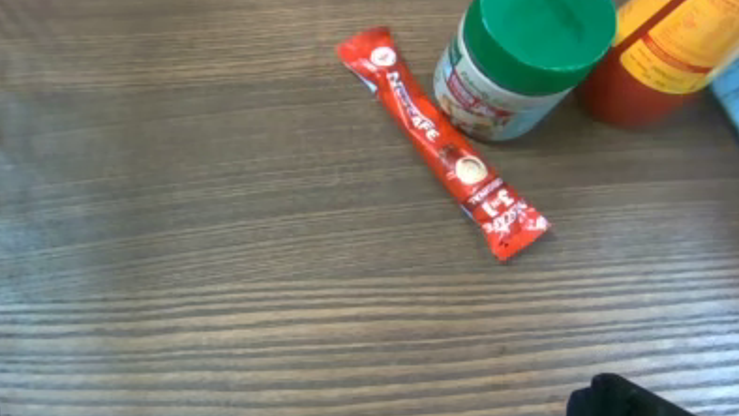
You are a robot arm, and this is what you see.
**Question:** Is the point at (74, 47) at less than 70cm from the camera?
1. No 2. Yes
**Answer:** 2

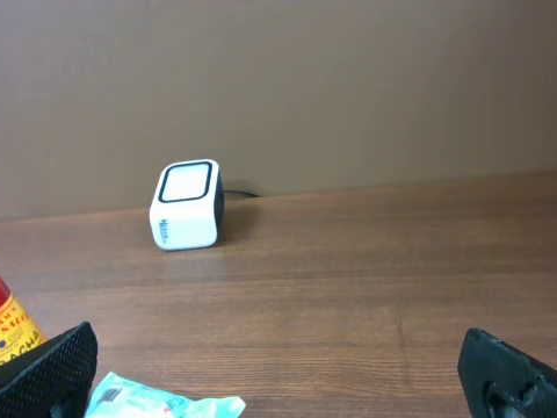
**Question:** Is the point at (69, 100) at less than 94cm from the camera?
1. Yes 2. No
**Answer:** 1

